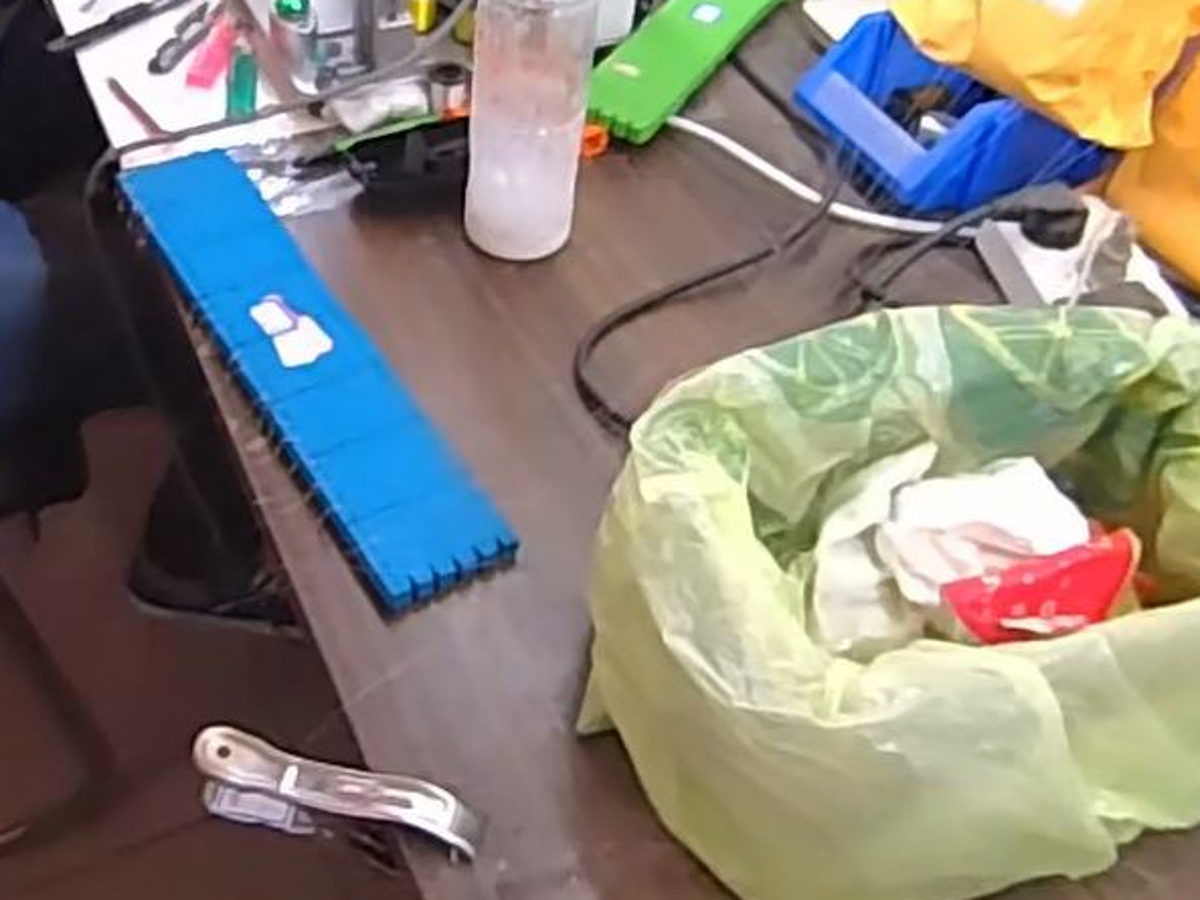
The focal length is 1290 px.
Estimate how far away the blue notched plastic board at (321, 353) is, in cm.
67.4
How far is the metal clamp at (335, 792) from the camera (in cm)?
51.1
